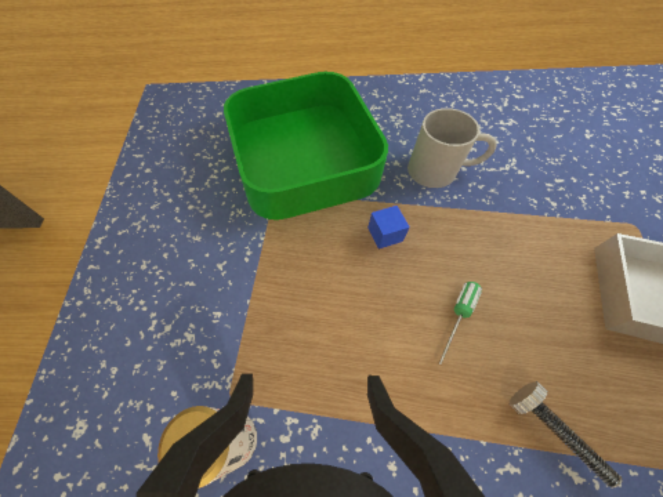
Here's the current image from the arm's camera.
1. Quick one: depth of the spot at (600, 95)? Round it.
0.64 meters
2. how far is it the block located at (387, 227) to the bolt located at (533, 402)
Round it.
0.24 meters
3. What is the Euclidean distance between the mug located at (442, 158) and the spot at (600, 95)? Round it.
0.41 meters
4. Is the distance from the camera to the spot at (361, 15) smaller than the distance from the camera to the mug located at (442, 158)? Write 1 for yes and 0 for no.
0
